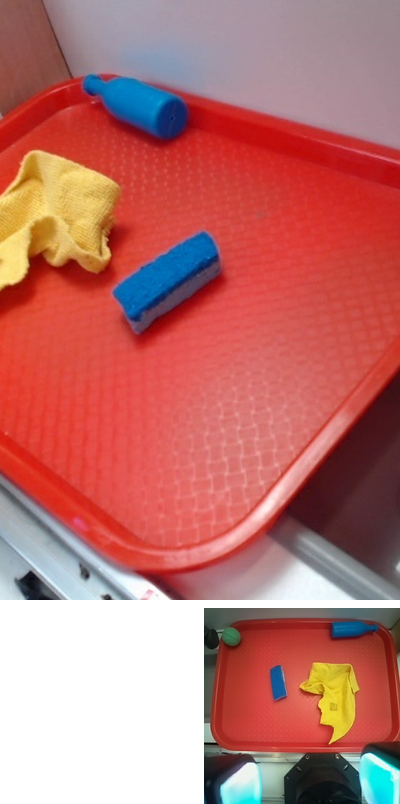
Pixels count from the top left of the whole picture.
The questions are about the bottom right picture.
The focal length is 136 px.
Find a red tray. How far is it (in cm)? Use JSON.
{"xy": [309, 737], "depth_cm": 28.4}
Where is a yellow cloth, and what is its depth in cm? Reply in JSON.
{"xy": [336, 696], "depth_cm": 28.2}
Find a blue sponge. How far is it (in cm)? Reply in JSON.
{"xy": [278, 683], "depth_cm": 28.0}
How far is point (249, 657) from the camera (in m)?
0.304
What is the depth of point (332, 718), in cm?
26.8
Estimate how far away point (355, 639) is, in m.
0.311
